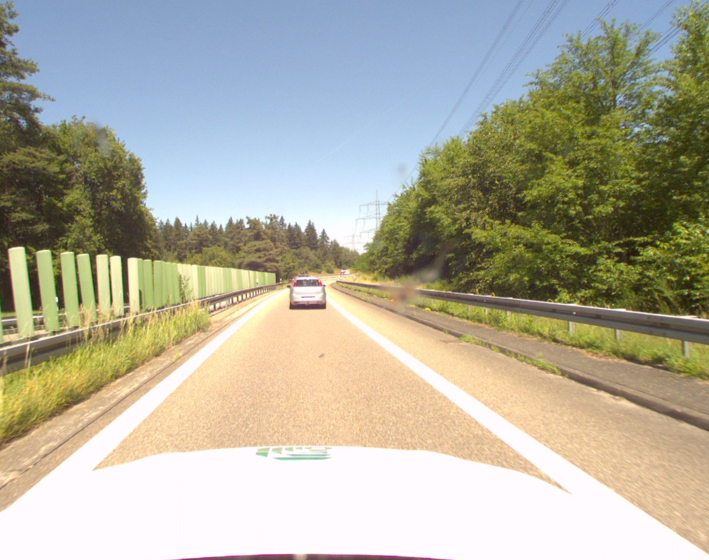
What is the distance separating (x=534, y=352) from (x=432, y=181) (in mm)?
30849

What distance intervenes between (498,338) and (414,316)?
228 inches

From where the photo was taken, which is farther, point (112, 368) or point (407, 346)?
point (407, 346)

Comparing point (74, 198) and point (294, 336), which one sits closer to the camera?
point (294, 336)

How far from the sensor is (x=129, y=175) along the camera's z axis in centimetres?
3244

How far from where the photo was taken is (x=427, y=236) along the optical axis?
41.2 meters

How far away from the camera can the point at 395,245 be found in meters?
56.4

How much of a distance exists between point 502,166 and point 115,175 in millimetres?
25513

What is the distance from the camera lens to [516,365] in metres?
8.13

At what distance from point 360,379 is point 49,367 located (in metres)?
4.19

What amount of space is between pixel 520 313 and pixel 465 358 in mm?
4210

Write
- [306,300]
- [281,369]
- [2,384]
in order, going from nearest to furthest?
[2,384] → [281,369] → [306,300]

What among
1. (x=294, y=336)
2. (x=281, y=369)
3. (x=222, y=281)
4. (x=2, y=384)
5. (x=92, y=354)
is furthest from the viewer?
(x=222, y=281)

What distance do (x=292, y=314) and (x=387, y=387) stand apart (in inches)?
479

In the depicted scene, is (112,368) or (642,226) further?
(642,226)

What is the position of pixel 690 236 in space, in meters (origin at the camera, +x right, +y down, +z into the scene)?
(8.24, -1.11, 13.10)

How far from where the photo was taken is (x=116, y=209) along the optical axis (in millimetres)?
31488

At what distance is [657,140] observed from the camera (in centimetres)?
1732

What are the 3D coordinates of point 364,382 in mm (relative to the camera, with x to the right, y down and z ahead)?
(82, 1404, 6674)

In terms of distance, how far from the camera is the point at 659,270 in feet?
48.3

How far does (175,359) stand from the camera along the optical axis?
8.07 metres

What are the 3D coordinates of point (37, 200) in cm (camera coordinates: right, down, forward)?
(-2204, -539, 2954)

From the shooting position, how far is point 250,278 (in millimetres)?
31654
